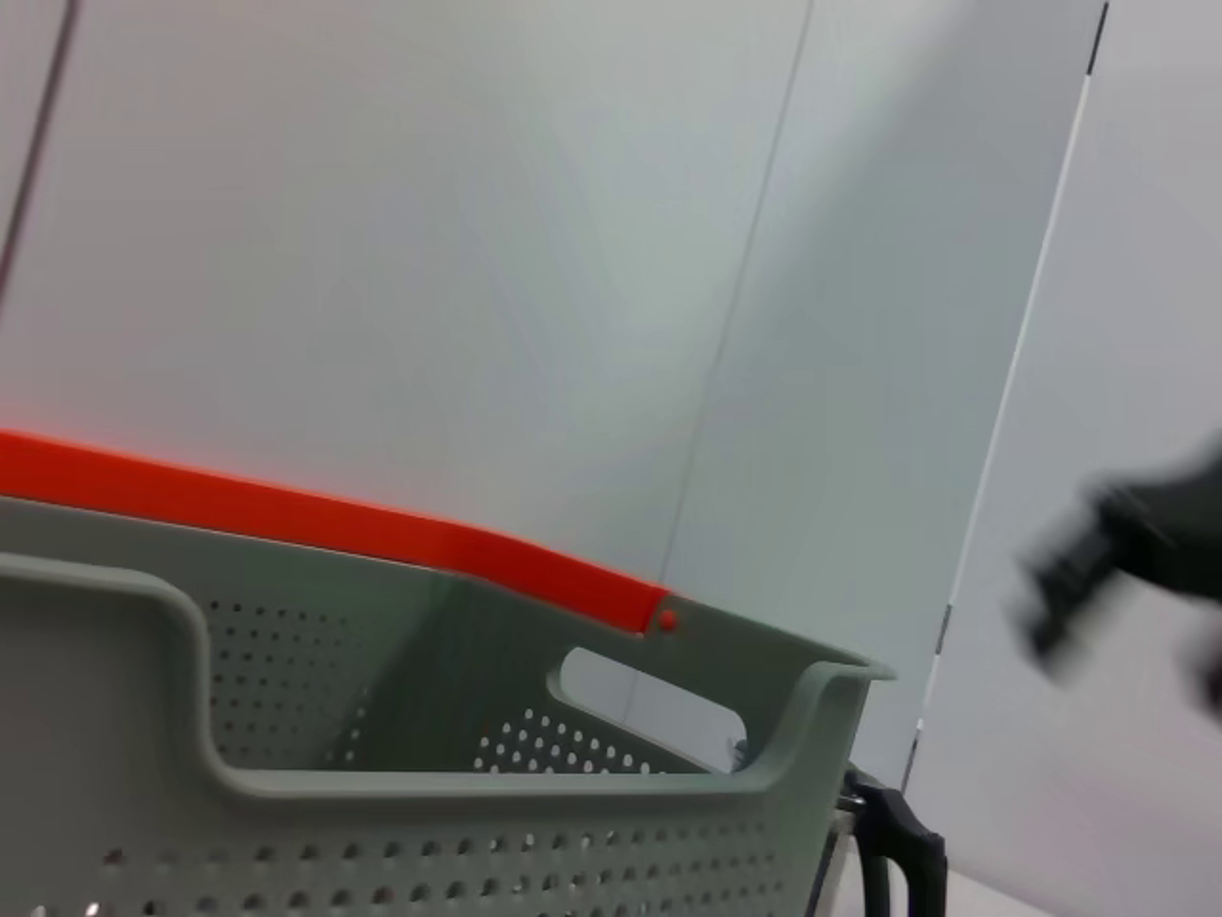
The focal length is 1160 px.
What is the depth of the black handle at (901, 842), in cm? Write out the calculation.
Physical size ≈ 3.9 cm
Edge pixels: (860, 848), (939, 837)
Size in pixels = √((939 - 860)² + (848 - 837)²) = 80 px
Distance = focal length × physical size / size in pixels = 1160 × 3.9 / 80 = 56.5 cm
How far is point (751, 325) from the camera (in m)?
0.716
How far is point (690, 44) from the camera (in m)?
0.630
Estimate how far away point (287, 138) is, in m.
0.478
